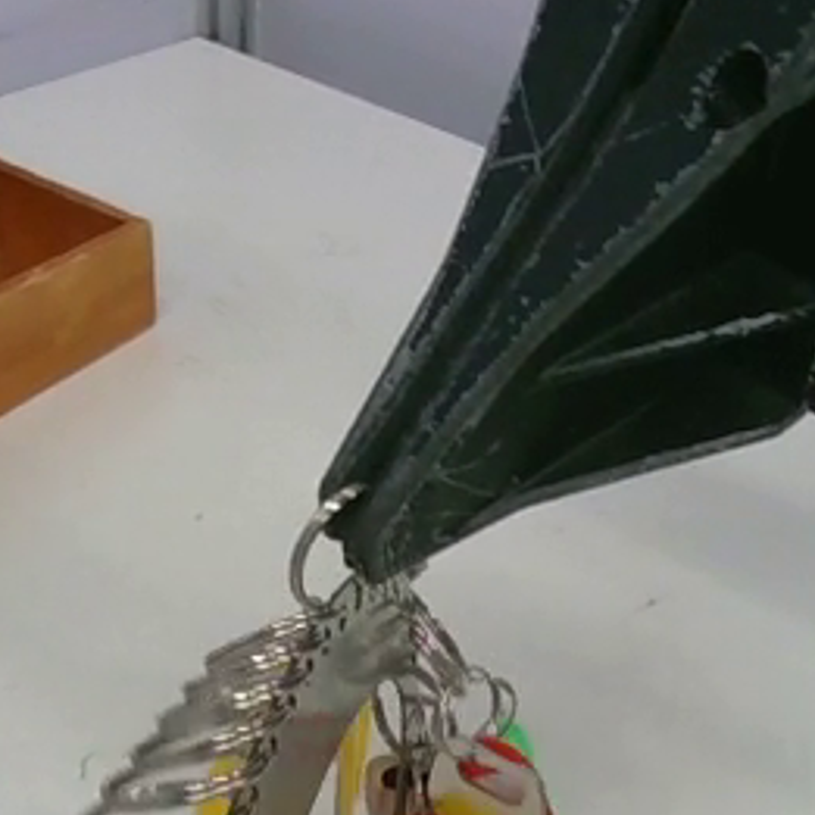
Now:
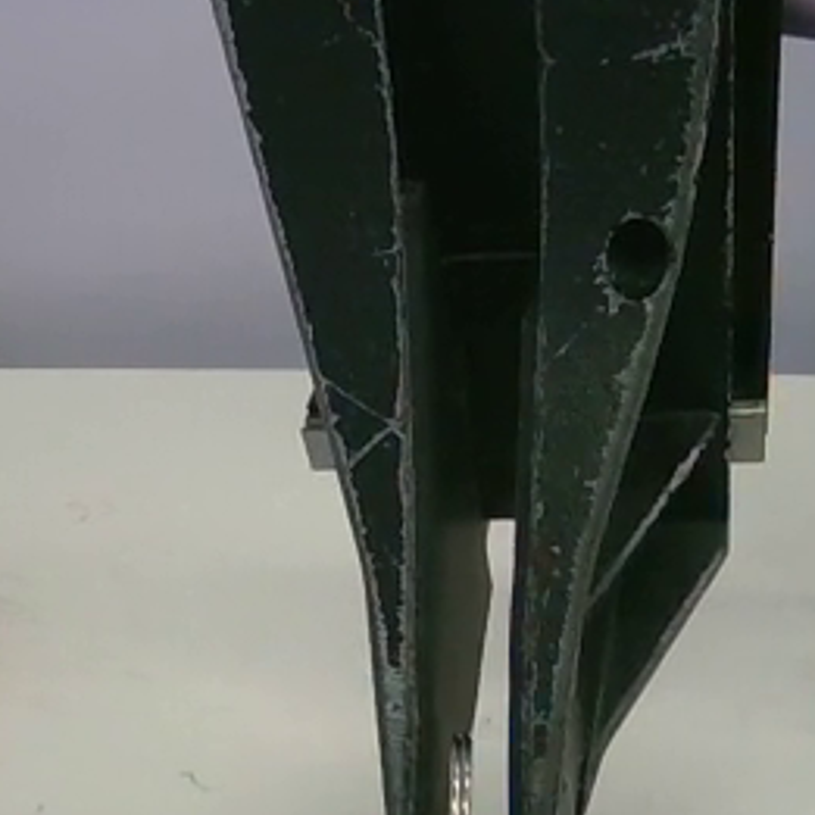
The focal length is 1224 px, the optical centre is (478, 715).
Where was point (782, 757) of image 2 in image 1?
out of view
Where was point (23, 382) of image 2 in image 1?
[315, 96]
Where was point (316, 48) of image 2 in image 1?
moved
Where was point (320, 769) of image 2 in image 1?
[473, 585]
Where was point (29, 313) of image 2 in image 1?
[345, 28]
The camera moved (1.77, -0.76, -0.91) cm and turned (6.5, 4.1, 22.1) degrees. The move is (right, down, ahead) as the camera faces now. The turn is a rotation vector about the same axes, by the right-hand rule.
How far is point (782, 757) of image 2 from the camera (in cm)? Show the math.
Same point in image 1: out of view, so can't triangulate
Estimated depth ≈ 43.7 cm
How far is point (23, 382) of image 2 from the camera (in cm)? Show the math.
Same point in image 1: (315, 96)
Lens distortion: small
Corrected for the turn = (315, 96) rotated by (-6.5, -4.1, -22.1) degrees = (46, 367)
Parallax in x = 46 - 23 = 23 px
Pixels from centre = 46 - 478 = -432 px
Depth = (focal length × move right - pixels from centre × move ahead) / parallax = (1224 × 1.77 - (-432) × (-0.91)) / 23 = (2166.48 - 393.12) / 23 = 1773.36 / 23 = 77.1 cm
